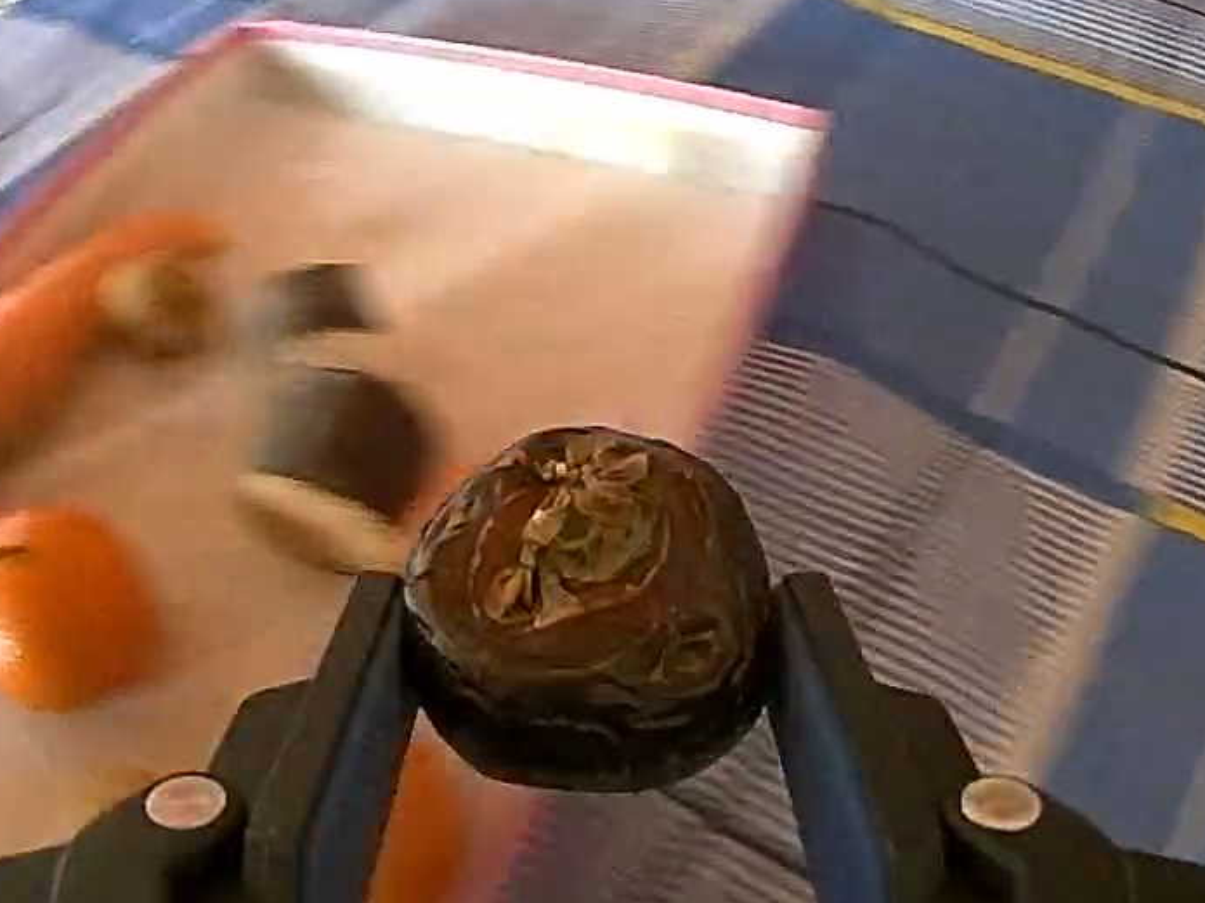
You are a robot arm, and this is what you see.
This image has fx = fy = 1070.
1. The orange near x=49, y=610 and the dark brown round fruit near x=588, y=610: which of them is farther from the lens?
the orange
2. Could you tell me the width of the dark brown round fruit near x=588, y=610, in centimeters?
3.9 cm
